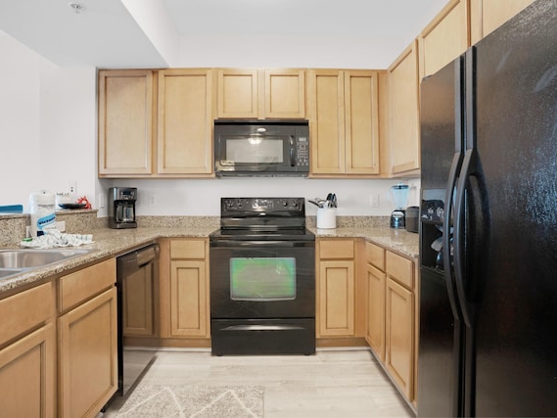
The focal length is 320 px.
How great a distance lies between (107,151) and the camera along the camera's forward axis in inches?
103

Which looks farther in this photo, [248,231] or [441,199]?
[248,231]

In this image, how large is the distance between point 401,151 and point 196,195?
5.88 feet

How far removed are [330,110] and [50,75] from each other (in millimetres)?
2318

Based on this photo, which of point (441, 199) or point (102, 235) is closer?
point (441, 199)

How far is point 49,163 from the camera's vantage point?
100 inches

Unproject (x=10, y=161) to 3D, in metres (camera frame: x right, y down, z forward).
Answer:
(-2.41, -0.43, 2.79)

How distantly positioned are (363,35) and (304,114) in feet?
3.31

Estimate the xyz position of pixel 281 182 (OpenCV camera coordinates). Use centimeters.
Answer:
(2, -24, 295)

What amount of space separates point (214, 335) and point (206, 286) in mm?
358

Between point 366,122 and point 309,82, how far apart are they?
0.58m

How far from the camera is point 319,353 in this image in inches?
94.2

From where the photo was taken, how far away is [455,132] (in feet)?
3.42

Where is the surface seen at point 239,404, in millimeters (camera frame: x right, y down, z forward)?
(-220, 1093, 1771)

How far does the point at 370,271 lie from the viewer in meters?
2.25

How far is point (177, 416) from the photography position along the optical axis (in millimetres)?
1669

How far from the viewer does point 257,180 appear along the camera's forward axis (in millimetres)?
2931

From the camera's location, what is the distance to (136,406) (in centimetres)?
173

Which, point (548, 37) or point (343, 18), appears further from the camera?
point (343, 18)

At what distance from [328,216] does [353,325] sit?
884mm

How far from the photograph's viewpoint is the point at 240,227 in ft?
9.28

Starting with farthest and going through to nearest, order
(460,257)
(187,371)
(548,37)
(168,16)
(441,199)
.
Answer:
(168,16)
(187,371)
(441,199)
(460,257)
(548,37)

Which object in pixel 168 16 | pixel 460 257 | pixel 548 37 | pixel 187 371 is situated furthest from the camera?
pixel 168 16
